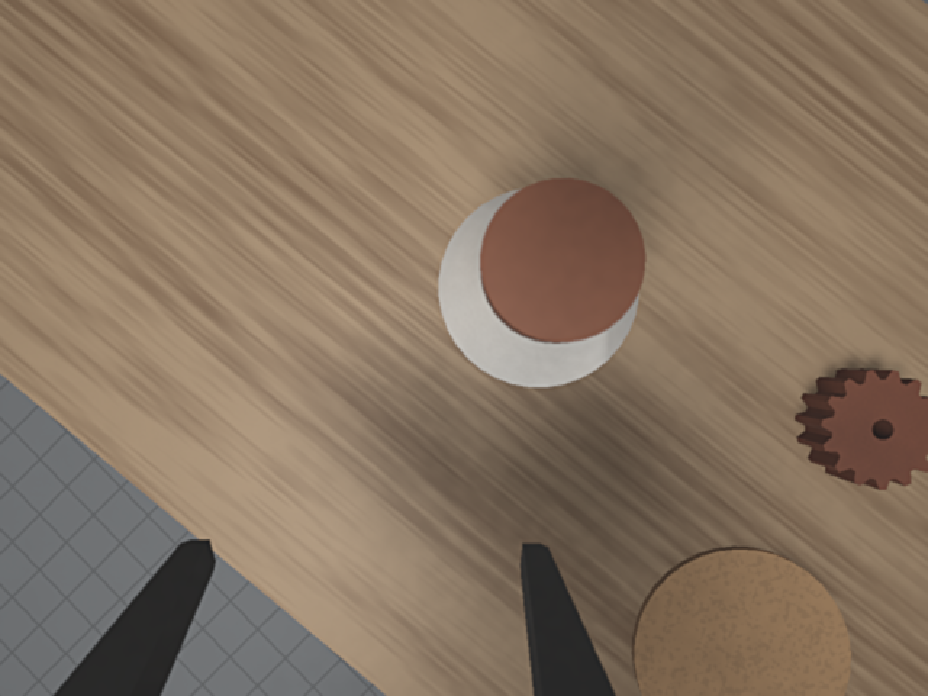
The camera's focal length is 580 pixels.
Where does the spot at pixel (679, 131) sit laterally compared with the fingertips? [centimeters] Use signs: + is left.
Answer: -12
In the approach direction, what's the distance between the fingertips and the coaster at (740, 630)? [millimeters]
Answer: 66
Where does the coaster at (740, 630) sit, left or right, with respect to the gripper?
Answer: right
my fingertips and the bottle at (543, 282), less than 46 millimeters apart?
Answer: no
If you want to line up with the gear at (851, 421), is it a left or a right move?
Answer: right
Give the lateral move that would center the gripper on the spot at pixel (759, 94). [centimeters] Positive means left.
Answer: -15
